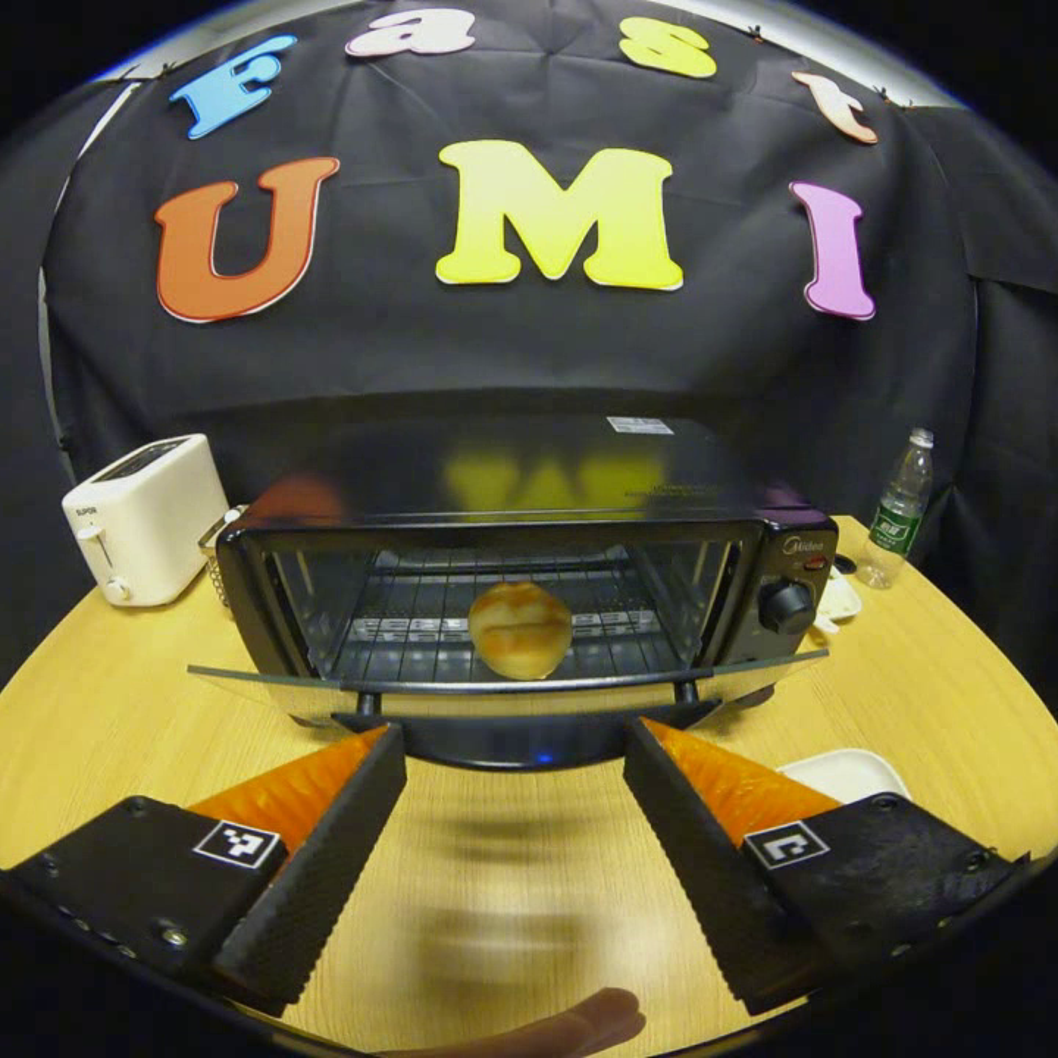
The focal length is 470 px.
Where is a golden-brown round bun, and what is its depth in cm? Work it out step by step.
Location: (519, 614)
Endpoints: (469, 631), (570, 631)
Apparent size = 570 − 469 = 101 px
Actual size ≈ 6.4 cm
Depth = focal length × actual size / apparent size = 470 × 6.4 / 101 = 29.8 cm
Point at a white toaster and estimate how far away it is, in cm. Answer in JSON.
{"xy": [147, 504], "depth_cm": 37.8}
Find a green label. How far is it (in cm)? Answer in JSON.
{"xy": [891, 534], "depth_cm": 41.2}
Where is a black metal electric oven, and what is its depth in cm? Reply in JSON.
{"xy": [604, 509], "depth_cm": 21.9}
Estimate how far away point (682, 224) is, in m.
0.500
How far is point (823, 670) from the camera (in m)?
0.345
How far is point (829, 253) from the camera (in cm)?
48.3
